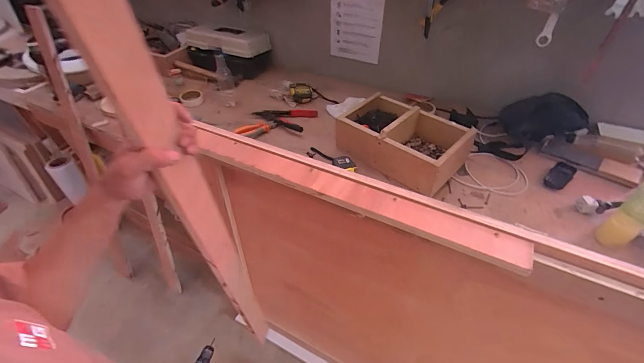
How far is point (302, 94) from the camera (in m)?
1.22
